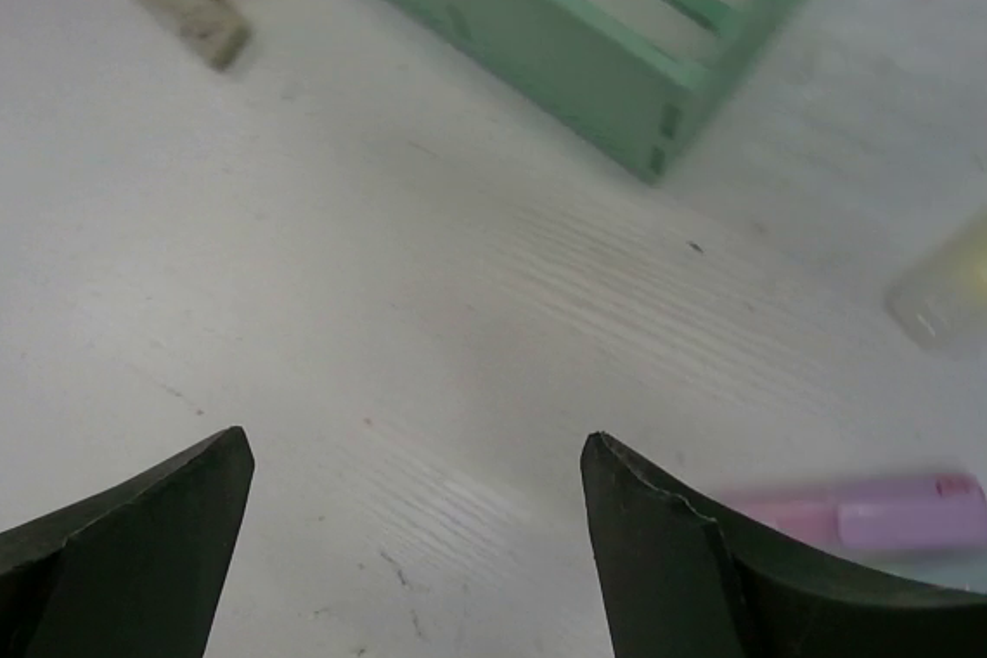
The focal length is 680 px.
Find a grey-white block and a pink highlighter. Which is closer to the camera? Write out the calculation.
Grey-white block: pixel (210, 28), depth ≈ 26.1 cm
Pink highlighter: pixel (930, 509), depth ≈ 20.8 cm
Comparison: 20.8 < 26.1
Answer: pink highlighter
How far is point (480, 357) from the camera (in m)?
0.252
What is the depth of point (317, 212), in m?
0.265
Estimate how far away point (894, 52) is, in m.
0.220
